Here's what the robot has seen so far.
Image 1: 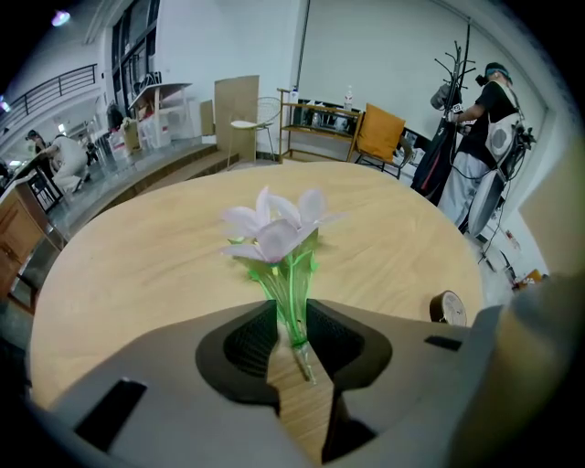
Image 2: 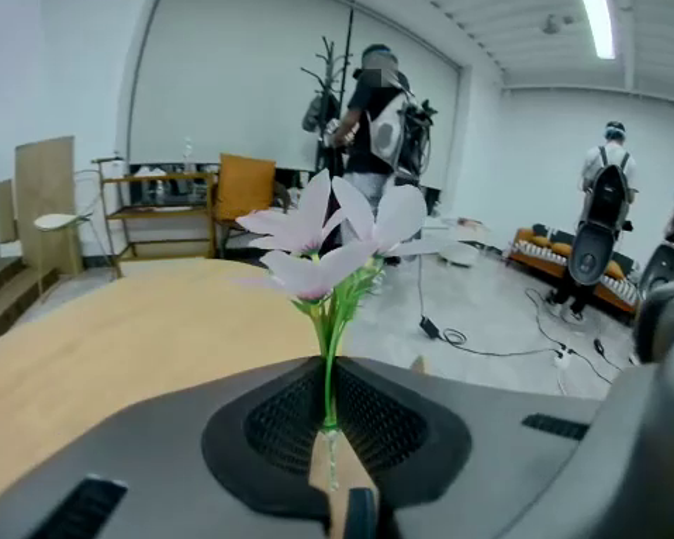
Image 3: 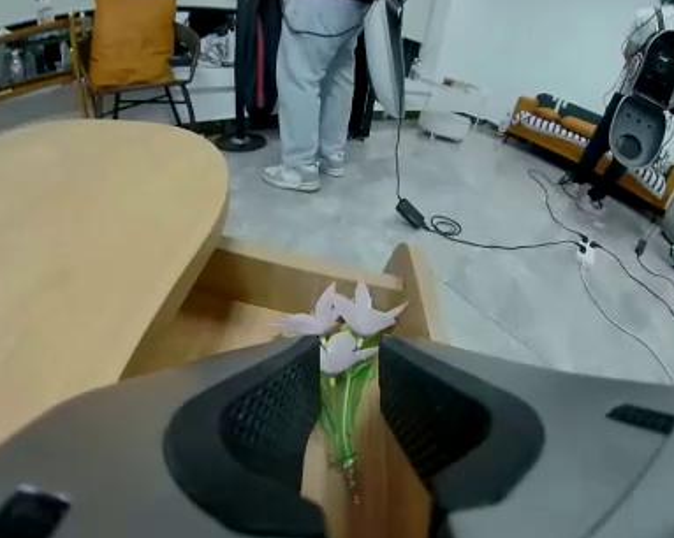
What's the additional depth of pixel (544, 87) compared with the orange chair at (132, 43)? ~52.6 in
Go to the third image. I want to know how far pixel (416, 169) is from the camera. ~55.4 in
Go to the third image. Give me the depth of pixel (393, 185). ~48.0 in
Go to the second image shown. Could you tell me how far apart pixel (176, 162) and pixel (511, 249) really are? ~142.9 in
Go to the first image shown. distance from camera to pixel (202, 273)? ~4.6 in
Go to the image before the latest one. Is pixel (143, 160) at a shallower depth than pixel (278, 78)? Yes
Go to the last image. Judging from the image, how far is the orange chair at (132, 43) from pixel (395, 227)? ~53.0 in
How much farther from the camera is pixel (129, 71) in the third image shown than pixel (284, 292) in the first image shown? 24.2 in
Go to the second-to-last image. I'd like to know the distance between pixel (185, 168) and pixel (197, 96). ~28.9 in
